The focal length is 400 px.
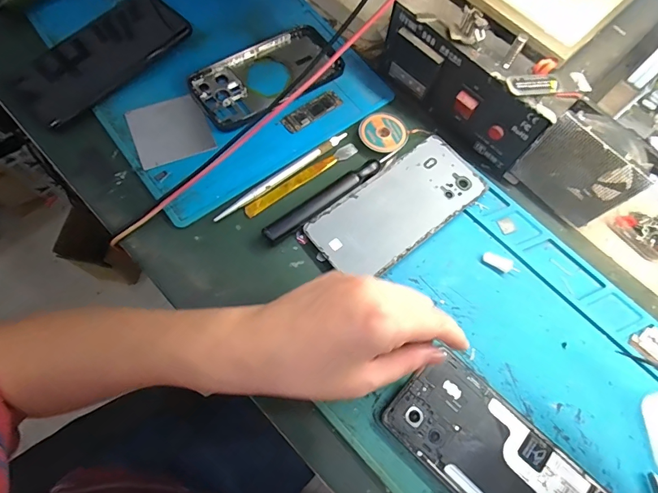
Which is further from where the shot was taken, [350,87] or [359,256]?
[350,87]

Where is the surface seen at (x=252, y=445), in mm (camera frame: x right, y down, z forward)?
(-93, 241, 484)

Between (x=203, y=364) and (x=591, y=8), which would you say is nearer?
(x=203, y=364)

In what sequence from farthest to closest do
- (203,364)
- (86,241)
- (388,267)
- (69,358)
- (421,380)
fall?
(86,241)
(388,267)
(421,380)
(69,358)
(203,364)

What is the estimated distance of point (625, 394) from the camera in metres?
0.307

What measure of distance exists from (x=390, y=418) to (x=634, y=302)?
0.229m

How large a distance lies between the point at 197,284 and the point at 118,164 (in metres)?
0.132

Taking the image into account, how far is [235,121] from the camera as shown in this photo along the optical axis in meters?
0.368

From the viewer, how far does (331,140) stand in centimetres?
37.1

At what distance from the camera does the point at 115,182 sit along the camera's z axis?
1.127ft

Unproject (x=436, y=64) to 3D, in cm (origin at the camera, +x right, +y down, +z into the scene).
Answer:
(8.9, -15.2, 33.3)

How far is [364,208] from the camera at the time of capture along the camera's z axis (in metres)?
0.346

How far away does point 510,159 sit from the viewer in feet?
1.144

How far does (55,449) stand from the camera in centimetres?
56.2

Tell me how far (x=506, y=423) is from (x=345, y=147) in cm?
26.3

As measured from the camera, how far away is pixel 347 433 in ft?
0.931

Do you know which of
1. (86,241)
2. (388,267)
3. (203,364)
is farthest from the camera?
(86,241)

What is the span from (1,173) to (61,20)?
754mm

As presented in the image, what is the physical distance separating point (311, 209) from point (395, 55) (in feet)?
0.534

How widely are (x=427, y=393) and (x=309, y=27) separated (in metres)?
0.363

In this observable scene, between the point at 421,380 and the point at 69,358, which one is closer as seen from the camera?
the point at 69,358

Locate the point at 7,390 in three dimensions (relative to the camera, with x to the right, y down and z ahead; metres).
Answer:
(-0.206, 0.093, 0.256)

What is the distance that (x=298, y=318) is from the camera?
0.774 ft
